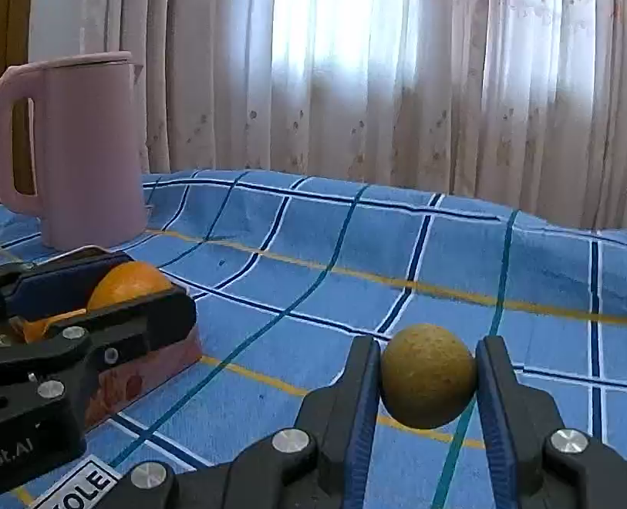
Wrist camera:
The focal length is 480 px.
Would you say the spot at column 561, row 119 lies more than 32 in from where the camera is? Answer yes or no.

yes

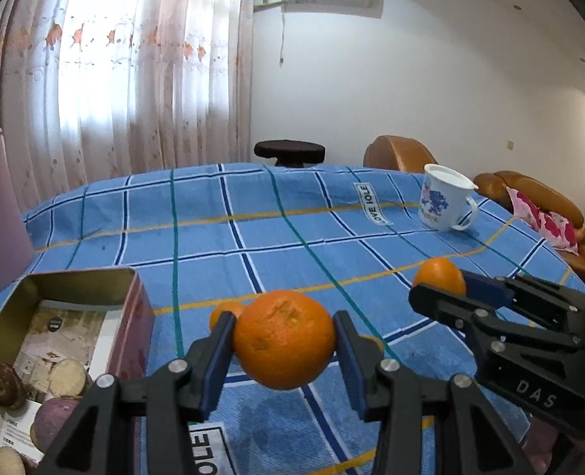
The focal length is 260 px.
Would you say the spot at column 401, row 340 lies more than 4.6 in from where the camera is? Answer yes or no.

yes

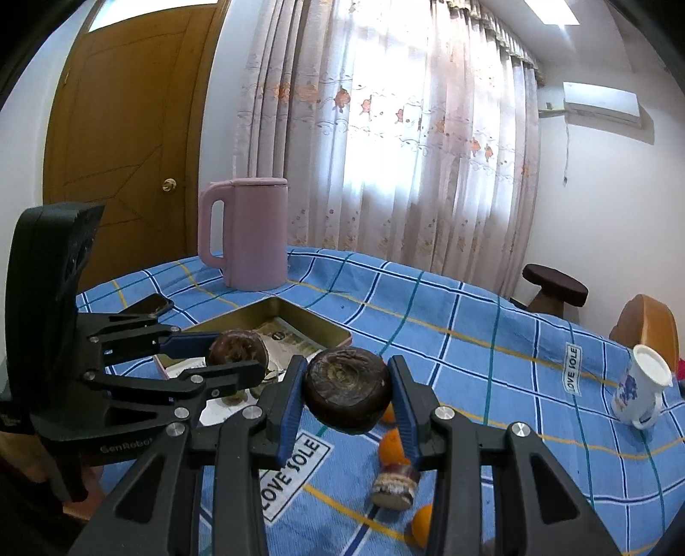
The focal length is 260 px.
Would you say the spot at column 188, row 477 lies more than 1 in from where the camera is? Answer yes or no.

yes

